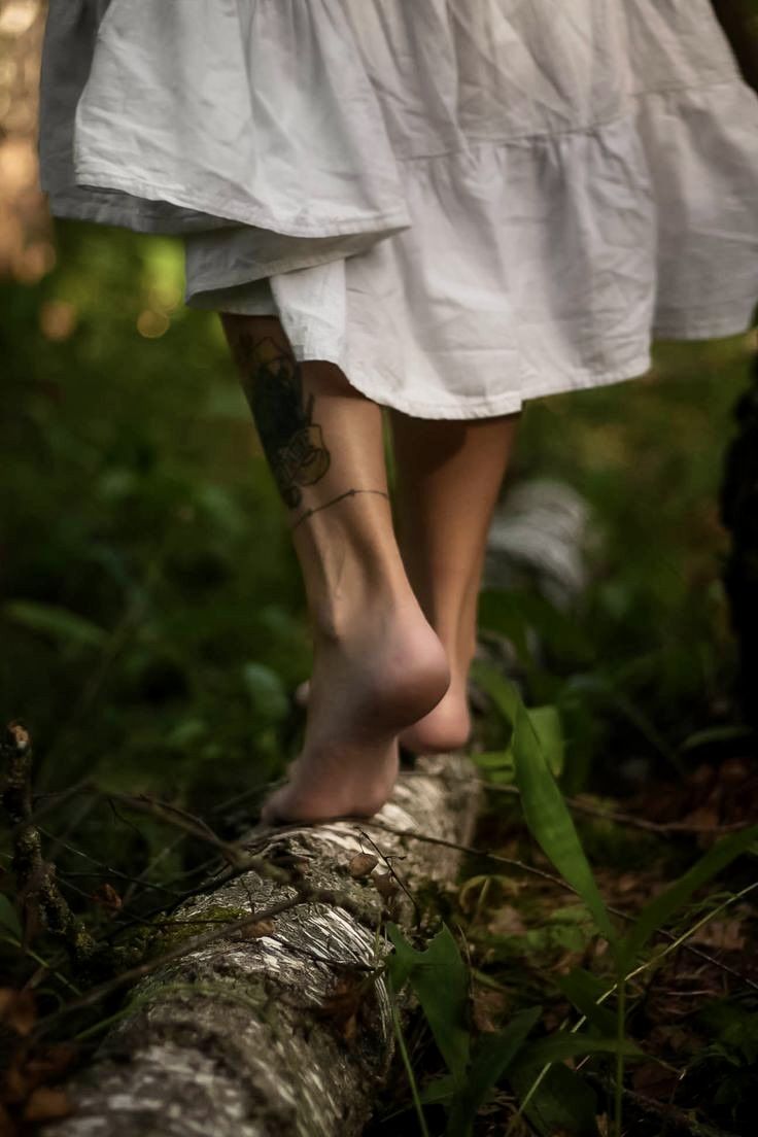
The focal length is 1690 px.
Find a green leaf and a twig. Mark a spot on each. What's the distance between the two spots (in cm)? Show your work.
Green leaf: pixel (548, 805), depth ≈ 113.0 cm
Twig: pixel (199, 944), depth ≈ 104.7 cm
Difference in the image plane ≈ 23.7 cm
Depth difference = 113.0 − 104.7 = 8.3 cm
Total distance = √(difference in the image plane² + depth difference²) = √(23.7² + 8.3²) = 25.1 cm
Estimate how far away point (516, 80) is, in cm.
130.7
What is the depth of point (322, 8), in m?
1.218
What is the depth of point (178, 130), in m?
1.185
